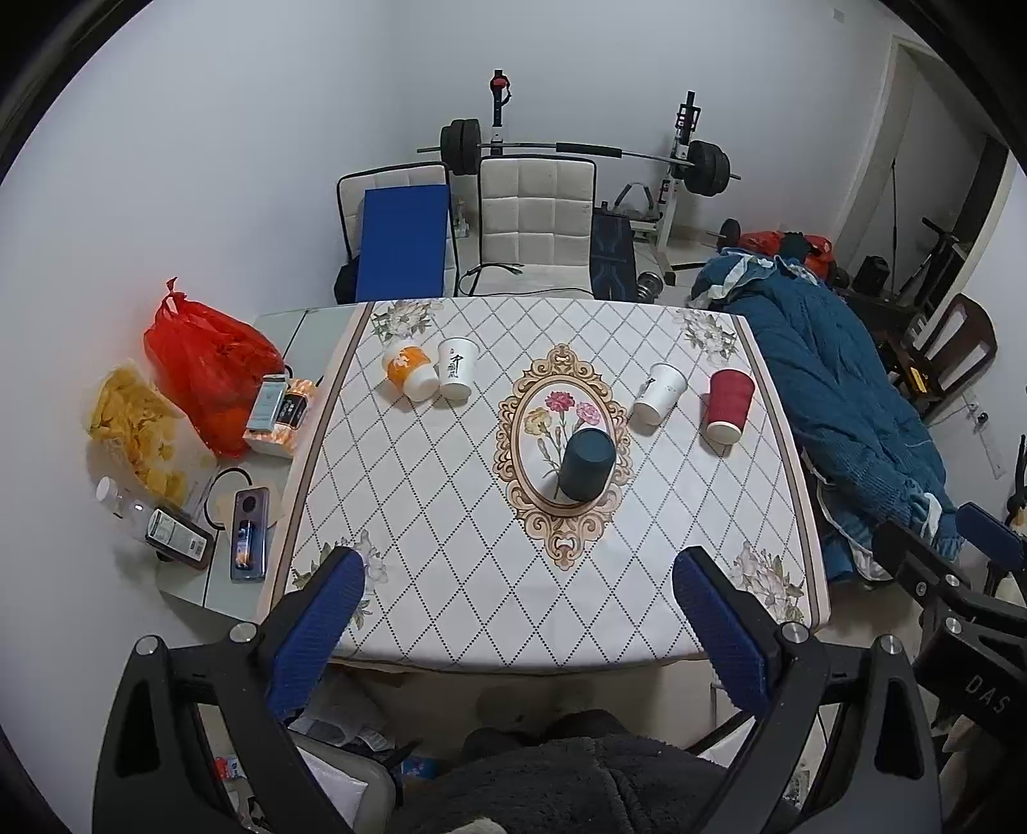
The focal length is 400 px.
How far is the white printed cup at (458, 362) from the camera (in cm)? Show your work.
Actual span ≈ 11.2 cm
Opposite edges: (458, 337), (458, 405)
Span in the image = 405 - 337 = 68 px
Distance = focal length · actual span / span in the image = 400 · 11.2 / 68 = 65.9 cm
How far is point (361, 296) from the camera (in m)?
1.141
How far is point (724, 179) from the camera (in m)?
1.500
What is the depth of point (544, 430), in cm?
61.8
